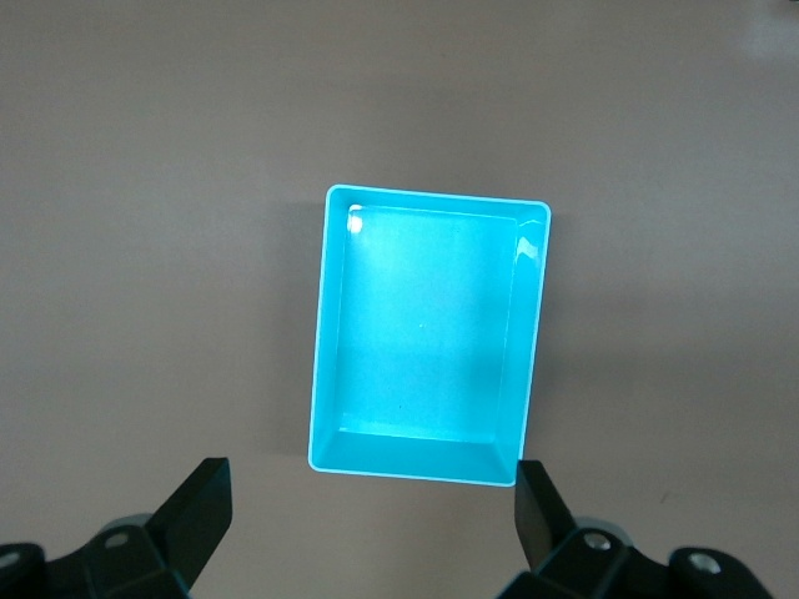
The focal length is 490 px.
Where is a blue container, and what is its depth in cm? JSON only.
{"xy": [431, 286], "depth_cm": 62.7}
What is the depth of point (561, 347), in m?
0.635
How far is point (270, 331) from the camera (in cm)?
63.3
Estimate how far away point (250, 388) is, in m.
0.641
